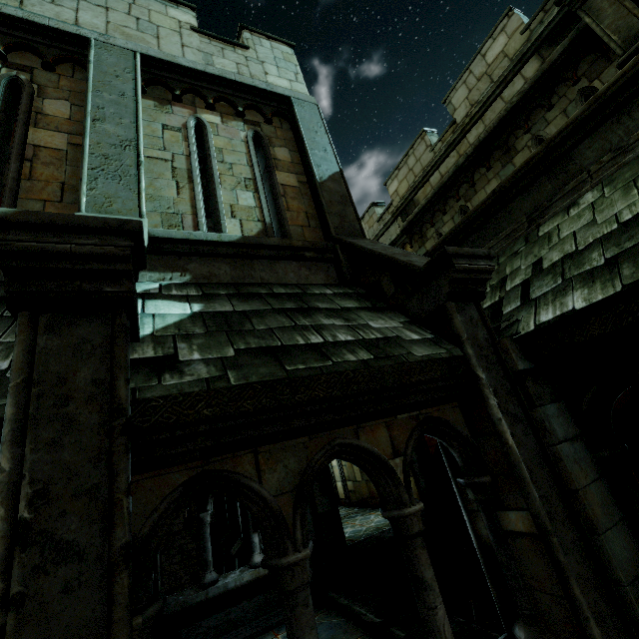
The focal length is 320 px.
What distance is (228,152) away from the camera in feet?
17.0

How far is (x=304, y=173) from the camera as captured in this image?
5.71 metres

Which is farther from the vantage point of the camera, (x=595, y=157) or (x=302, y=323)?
(x=595, y=157)

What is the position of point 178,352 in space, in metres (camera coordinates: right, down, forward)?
(-1.01, 0.24, 2.29)

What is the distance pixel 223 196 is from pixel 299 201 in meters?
1.25

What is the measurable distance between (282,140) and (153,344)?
502 centimetres

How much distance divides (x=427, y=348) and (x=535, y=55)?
316 inches

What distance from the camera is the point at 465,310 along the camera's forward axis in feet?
10.7

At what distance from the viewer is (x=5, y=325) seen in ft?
7.46

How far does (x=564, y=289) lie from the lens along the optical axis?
289 centimetres

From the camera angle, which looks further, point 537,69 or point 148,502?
point 537,69

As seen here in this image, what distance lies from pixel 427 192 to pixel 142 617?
10.6 metres

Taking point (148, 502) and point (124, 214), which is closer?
point (148, 502)

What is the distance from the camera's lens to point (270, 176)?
5.32 metres

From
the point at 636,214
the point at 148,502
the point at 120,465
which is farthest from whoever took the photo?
the point at 636,214

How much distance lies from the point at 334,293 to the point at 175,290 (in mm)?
1889

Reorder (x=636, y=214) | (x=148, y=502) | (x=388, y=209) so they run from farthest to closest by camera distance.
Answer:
(x=388, y=209), (x=636, y=214), (x=148, y=502)

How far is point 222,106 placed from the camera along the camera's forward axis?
5.65 metres

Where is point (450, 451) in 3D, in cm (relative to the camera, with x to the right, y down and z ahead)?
(131, 132, 319)

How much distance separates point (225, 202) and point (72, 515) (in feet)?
13.7

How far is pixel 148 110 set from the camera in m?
4.91

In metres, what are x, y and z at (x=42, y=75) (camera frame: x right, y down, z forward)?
(-3.83, -3.38, 4.42)

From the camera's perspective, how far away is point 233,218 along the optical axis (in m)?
4.62
